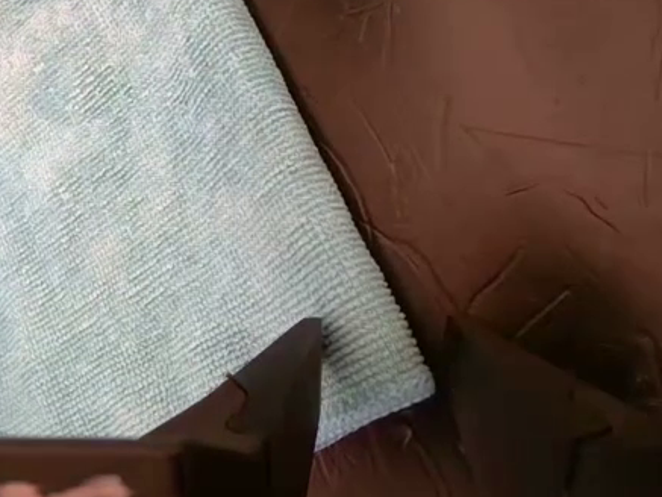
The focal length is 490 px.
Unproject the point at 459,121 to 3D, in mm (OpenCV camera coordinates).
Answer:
(30, -29, 113)

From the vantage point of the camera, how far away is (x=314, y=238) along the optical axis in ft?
0.38

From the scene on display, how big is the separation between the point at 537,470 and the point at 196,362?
3.33 inches

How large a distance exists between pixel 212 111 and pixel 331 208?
1.62 inches

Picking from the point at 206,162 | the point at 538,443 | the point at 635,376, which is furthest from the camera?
the point at 206,162

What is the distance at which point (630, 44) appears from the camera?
0.336 feet

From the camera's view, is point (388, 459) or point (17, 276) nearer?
point (388, 459)

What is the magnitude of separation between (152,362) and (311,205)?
6.0 cm

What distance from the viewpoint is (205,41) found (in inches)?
5.00

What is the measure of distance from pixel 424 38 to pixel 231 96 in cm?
5.0

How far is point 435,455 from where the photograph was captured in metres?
0.11

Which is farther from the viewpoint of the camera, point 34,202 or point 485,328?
point 34,202

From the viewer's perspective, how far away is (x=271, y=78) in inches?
4.80

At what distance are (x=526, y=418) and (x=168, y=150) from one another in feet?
0.35

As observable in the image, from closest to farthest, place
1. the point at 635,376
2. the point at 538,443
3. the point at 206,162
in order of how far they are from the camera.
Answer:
the point at 538,443, the point at 635,376, the point at 206,162

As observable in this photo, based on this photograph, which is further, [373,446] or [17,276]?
[17,276]

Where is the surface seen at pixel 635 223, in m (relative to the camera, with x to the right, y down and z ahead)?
(0.062, -0.005, 0.099)

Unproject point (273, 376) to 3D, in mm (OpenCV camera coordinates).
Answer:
(-9, 19, 74)

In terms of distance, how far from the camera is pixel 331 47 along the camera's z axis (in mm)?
126

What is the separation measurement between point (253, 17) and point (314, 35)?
0.75 inches

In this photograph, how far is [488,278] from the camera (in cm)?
10.7

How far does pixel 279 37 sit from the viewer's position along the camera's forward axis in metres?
0.13

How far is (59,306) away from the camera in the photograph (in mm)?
141
